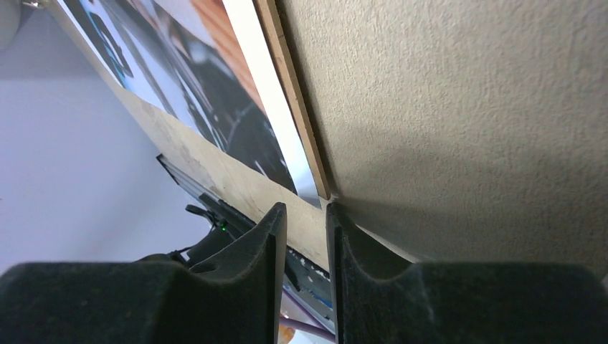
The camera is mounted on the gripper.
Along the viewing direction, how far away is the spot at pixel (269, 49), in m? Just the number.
0.092
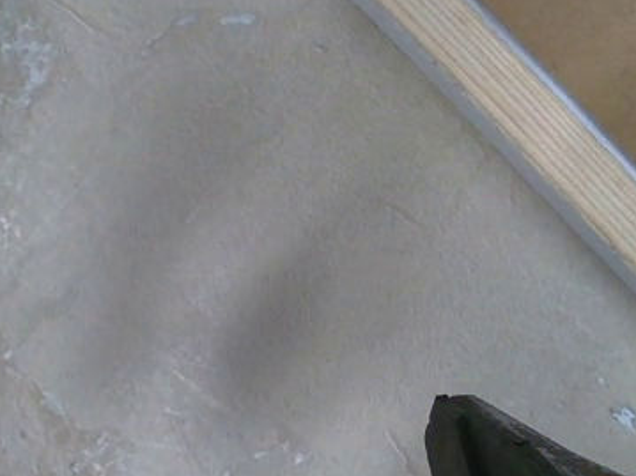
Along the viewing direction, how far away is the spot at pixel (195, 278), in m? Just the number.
0.208
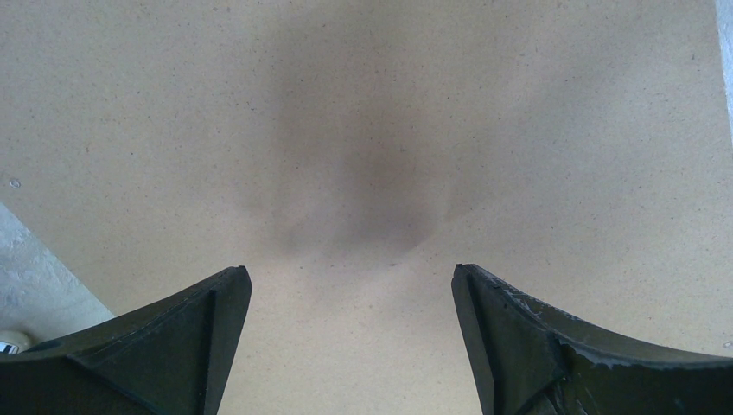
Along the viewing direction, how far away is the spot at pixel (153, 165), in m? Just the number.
0.168
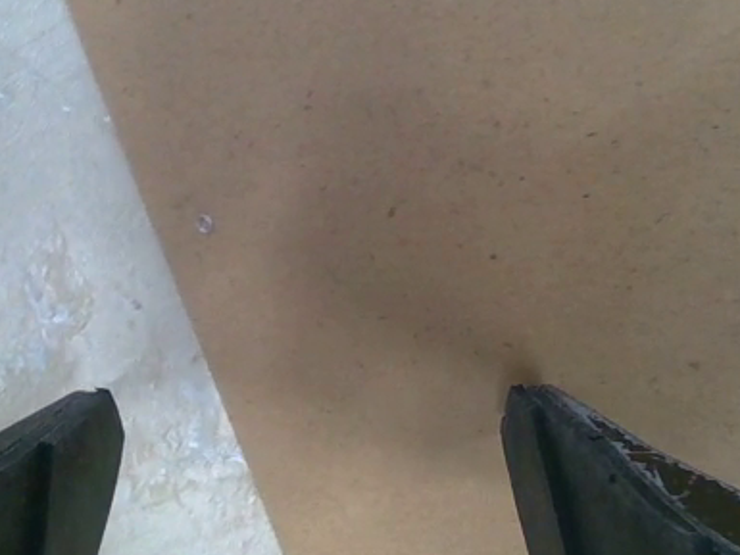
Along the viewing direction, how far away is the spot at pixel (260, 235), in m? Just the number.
0.174
